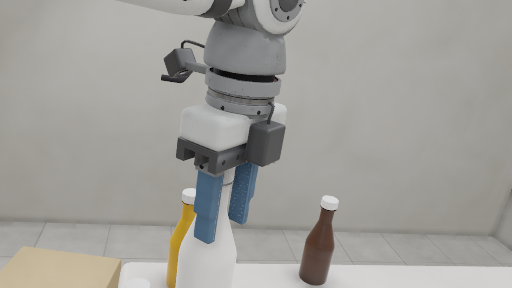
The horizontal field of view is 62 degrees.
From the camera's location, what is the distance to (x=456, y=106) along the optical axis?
2455mm

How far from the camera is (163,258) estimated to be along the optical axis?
2.091 metres

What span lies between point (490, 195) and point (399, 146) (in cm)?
78.4

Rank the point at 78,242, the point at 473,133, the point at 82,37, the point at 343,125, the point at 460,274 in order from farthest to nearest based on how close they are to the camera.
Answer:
1. the point at 473,133
2. the point at 343,125
3. the point at 78,242
4. the point at 82,37
5. the point at 460,274

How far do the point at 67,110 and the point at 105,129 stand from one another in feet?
0.633

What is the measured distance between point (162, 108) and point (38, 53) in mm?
599

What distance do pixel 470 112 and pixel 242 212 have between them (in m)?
2.405

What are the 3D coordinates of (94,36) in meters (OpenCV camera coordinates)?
(-0.736, -0.490, 1.953)

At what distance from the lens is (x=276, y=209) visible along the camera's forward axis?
2.466 metres

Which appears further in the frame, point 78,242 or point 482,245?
point 482,245

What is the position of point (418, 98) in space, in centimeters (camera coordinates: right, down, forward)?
(90.6, -25.4, 238.9)

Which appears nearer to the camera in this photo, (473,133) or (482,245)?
(473,133)

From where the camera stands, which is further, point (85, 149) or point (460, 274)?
point (85, 149)

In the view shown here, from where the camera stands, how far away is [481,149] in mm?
2596

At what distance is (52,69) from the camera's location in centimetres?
196.8

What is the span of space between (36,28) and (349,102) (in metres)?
1.561

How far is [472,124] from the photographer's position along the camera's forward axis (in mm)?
2520

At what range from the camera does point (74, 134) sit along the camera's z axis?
82.36 inches

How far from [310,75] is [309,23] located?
26.1 cm

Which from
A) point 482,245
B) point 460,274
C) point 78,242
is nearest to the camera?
point 460,274

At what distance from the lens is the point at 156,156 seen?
2213 mm

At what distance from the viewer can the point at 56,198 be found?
2189mm

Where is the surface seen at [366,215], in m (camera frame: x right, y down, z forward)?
(0.671, 0.434, 2.604)
